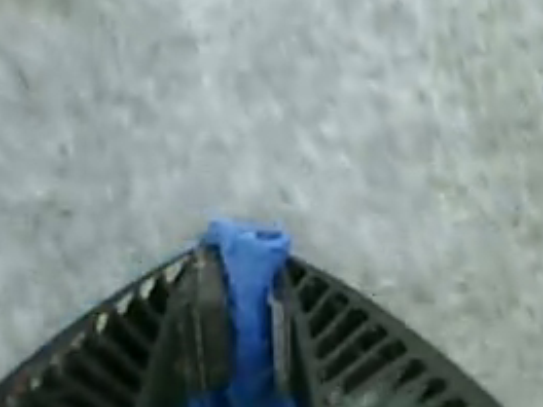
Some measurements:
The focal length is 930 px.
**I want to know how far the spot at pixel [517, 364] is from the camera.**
0.143m

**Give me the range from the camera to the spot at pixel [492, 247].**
0.138m

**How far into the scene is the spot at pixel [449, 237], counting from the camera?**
0.136m

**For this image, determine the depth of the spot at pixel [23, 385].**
0.100m

